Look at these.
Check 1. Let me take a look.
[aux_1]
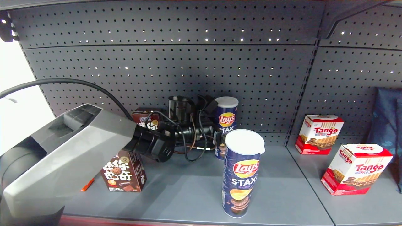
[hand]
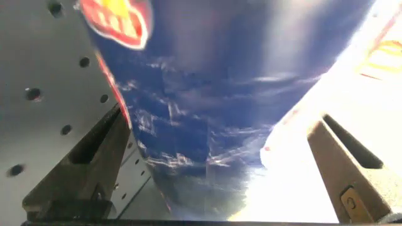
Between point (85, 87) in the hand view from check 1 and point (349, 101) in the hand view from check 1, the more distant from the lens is point (349, 101) in the hand view from check 1.
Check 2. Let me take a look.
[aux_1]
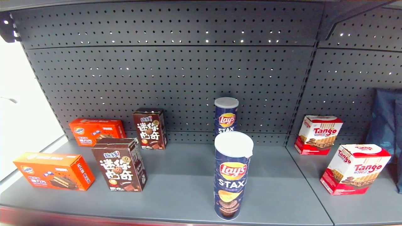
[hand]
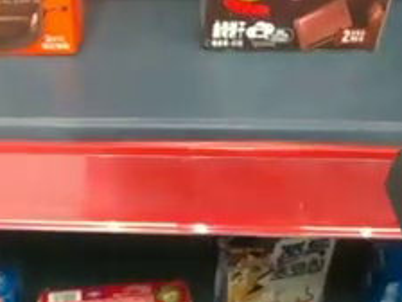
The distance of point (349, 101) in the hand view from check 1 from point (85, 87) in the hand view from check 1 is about 322 mm.
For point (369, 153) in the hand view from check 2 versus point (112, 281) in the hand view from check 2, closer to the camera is point (369, 153) in the hand view from check 2.
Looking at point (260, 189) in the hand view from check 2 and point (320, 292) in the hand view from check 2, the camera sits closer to point (260, 189) in the hand view from check 2.
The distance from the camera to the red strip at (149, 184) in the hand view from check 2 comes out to 261 mm.
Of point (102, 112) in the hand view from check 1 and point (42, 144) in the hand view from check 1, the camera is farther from point (102, 112) in the hand view from check 1.
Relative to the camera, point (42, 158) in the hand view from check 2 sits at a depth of 254 mm.
